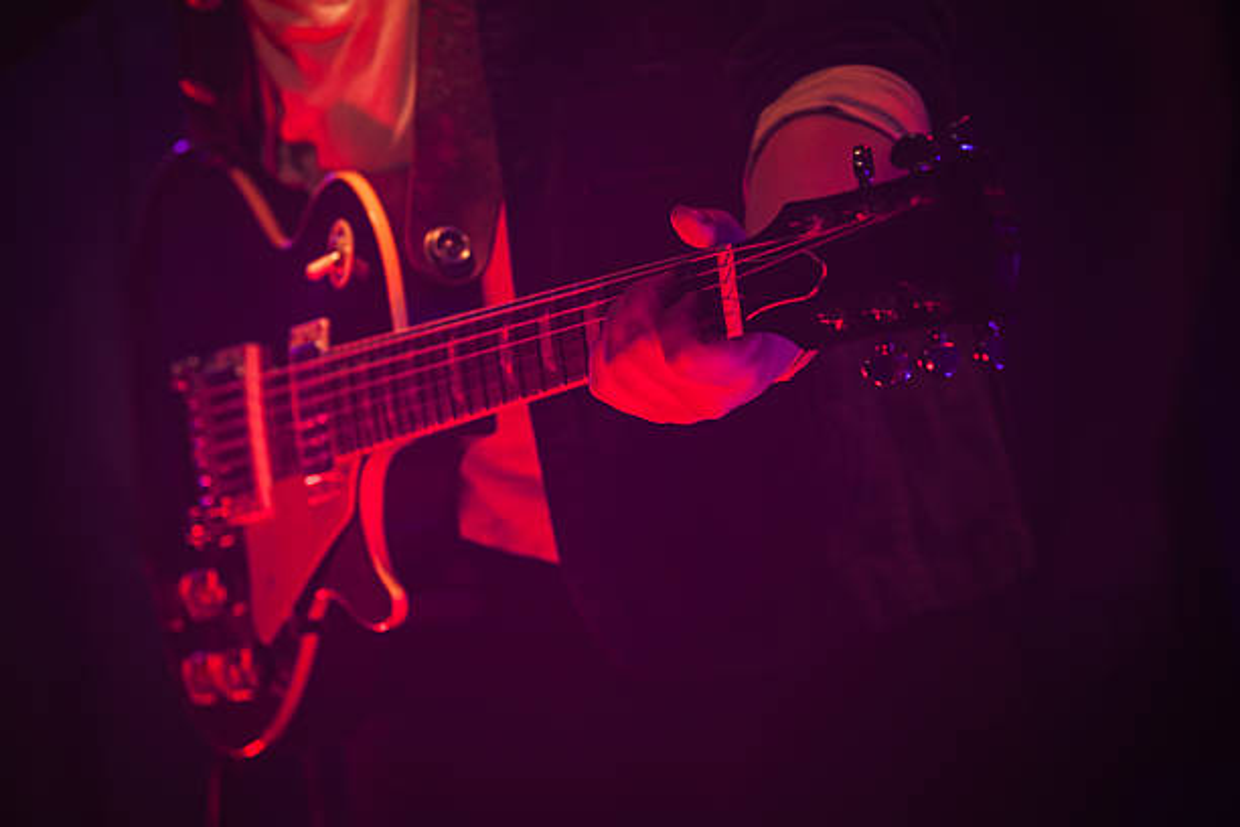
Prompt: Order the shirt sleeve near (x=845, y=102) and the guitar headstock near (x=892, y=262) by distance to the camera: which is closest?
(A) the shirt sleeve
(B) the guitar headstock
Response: B

